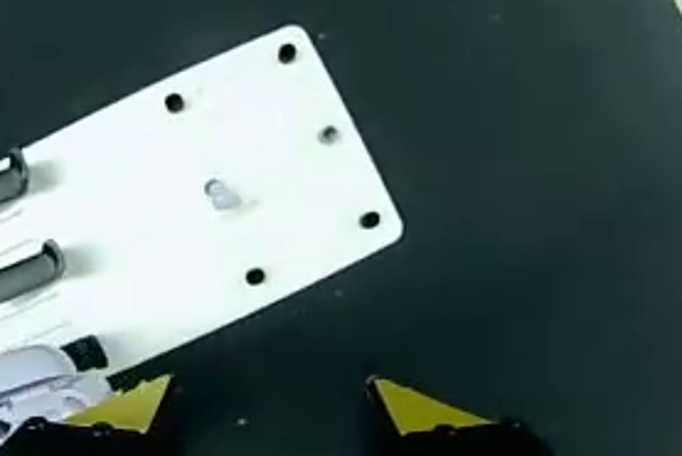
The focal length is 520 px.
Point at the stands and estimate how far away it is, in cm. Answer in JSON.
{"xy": [20, 274], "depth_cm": 28.8}
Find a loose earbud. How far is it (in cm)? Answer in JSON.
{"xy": [215, 193], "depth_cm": 29.5}
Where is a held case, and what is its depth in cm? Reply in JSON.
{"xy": [20, 385], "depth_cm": 15.4}
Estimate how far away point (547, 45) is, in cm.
36.4
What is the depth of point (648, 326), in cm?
34.5
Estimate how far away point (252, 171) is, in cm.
32.9
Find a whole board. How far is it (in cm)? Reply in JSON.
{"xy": [289, 146], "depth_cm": 33.2}
